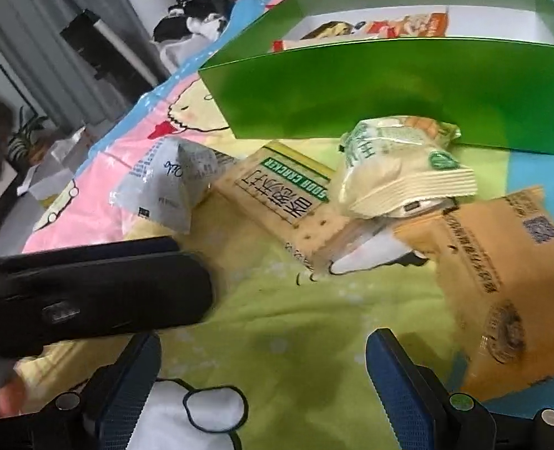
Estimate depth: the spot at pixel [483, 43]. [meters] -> Close to 0.131 meters.
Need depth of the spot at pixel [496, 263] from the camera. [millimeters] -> Looks like 101 millimeters.
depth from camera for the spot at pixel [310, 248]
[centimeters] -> Roughly 16.3 centimeters from the viewpoint.
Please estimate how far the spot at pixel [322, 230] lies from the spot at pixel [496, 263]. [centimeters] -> Best guess: 8.6 centimeters.
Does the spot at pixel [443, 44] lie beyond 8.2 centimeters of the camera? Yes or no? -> yes
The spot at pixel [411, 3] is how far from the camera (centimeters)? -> The camera is 28.1 centimeters from the spot at pixel [411, 3].
